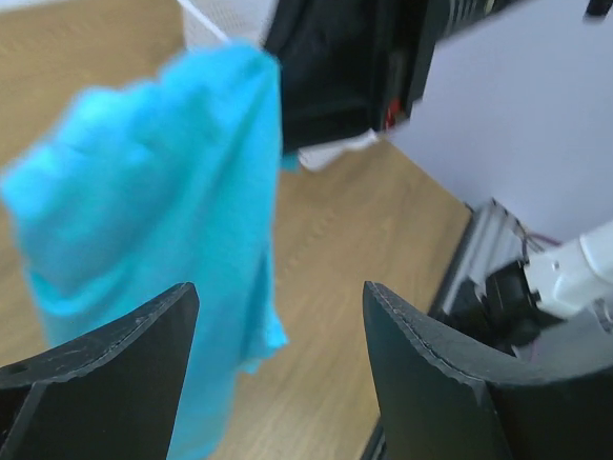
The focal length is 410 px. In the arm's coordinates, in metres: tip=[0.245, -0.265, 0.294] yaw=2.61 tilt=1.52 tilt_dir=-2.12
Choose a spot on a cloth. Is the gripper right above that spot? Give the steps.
Cloth: pixel (146, 194)
Where the gripper would land: (161, 437)
Error right in the picture ≈ -0.054 m
Error up in the picture ≈ 0.055 m
Picture right, in the arm's axes = (cos(yaw), sin(yaw)) = (cos(2.61), sin(2.61)) = (-0.862, 0.507)
Picture up, in the arm's axes = (-sin(yaw), cos(yaw)) = (-0.507, -0.862)
Move = error right × picture right + error up × picture up = -0.054 × (-0.862, 0.507) + 0.055 × (-0.507, -0.862) = (0.019, -0.075) m
Target = tip + move = (0.245, -0.265) + (0.019, -0.075) = (0.264, -0.340) m
Length of the move = √(0.019² + (-0.075)²) = 0.077 m
Lined up (within 0.02 m)? 0.077 ≥ 0.02, so no
